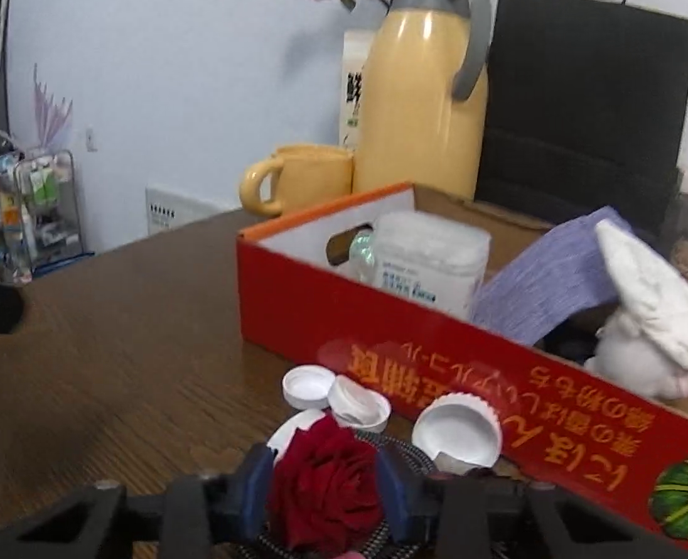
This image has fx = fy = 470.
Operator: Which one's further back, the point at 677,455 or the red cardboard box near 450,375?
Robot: The red cardboard box near 450,375.
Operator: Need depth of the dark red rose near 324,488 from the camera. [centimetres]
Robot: 13.5 cm.
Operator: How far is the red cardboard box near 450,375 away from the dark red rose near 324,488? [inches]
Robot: 3.9 in.
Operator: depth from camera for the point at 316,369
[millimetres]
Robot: 259 mm.
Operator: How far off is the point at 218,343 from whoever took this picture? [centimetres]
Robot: 29.8 cm.
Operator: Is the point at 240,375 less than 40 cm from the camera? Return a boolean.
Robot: True
